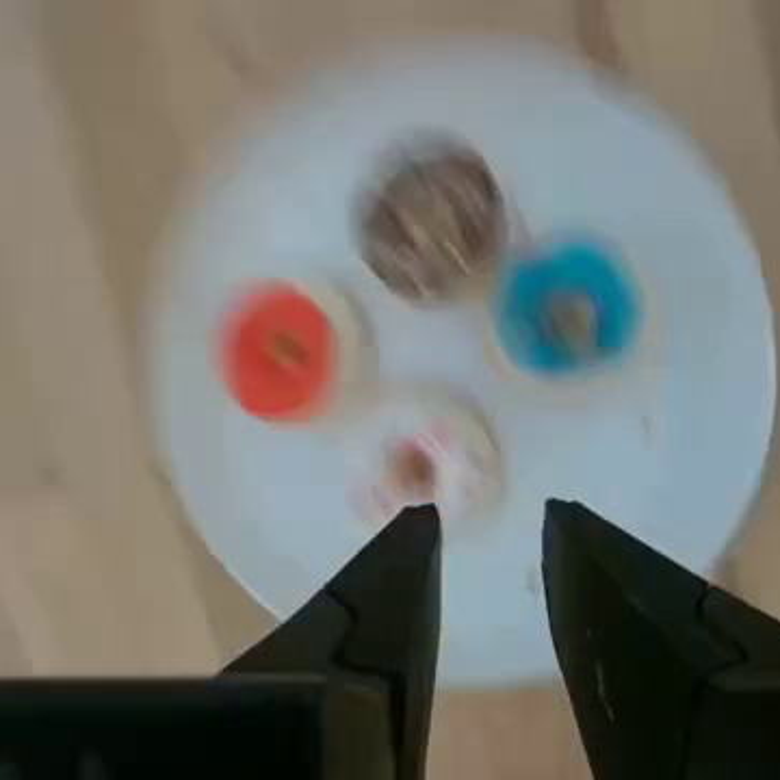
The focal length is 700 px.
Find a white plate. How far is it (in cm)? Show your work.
Pixel: (653, 453)
Edges: (204, 539), (718, 181)
Size in pixels = sqrt((718 - 204)^2 + (539 - 181)^2) = 626 px
True size ≈ 20.5 cm
Distance from the camera = focal length * true size / size in pixels = 700 * 20.5 / 626 = 22.9 cm
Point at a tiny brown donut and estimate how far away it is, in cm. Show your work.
Pixel: (436, 204)
Edges: (433, 144), (433, 302)
Size in pixels = 302 - 144 = 158 px
True size ≈ 4.8 cm
Distance from the camera = focal length * true size / size in pixels = 700 * 4.8 / 158 = 21.3 cm
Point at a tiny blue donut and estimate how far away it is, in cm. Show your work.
Pixel: (566, 304)
Edges: (495, 332), (634, 286)
Size in pixels = sqrt((634 - 495)^2 + (332 - 286)^2) = 146 px
True size ≈ 4.3 cm
Distance from the camera = focal length * true size / size in pixels = 700 * 4.3 / 146 = 20.6 cm
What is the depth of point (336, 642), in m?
0.06
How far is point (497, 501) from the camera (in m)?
0.23
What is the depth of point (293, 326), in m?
0.22
